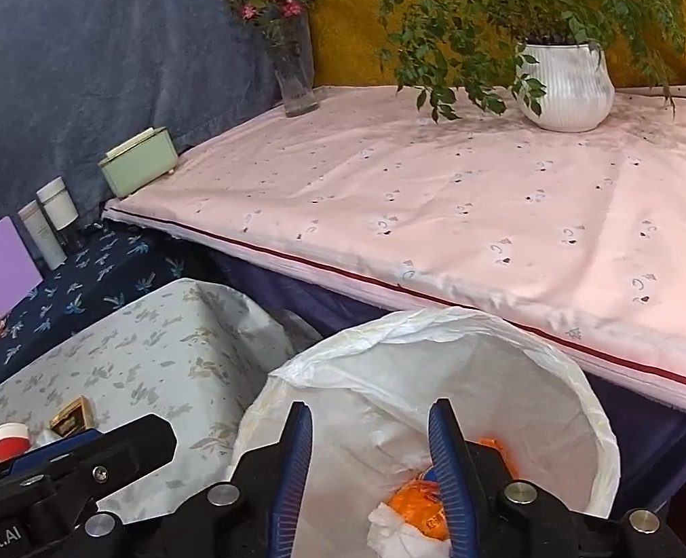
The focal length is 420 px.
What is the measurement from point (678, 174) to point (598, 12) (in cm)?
21.5

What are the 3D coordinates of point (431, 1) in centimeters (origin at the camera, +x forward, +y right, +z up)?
(45.9, 10.9, 37.0)

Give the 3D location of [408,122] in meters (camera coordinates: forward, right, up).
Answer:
(0.727, 0.115, 0.287)

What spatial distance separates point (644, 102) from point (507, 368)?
25.73 inches

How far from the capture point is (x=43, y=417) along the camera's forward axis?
15.31 inches

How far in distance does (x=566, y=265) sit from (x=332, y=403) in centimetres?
22.2

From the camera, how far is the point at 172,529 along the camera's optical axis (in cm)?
6.4

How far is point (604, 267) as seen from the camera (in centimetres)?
28.5

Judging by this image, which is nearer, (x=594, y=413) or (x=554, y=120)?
(x=594, y=413)

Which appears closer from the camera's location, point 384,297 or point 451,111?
point 384,297

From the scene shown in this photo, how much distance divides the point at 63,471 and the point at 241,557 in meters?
0.07

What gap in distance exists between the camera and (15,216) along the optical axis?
0.87 m

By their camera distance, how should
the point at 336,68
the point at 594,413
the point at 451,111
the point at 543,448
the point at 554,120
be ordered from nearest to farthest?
the point at 594,413 → the point at 543,448 → the point at 554,120 → the point at 451,111 → the point at 336,68

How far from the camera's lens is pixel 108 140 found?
0.98 m

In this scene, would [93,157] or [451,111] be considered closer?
[451,111]

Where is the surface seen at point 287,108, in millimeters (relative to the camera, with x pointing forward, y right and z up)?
(1107, -160, 477)

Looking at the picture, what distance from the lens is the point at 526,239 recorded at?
0.34 meters

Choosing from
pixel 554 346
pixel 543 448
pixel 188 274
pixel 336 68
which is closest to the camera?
pixel 554 346

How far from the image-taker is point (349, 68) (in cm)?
111.3

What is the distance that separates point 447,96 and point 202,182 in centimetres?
49.8

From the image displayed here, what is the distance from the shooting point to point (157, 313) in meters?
0.50

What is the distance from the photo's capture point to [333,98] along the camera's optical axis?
1171 mm

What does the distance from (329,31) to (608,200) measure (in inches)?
38.18
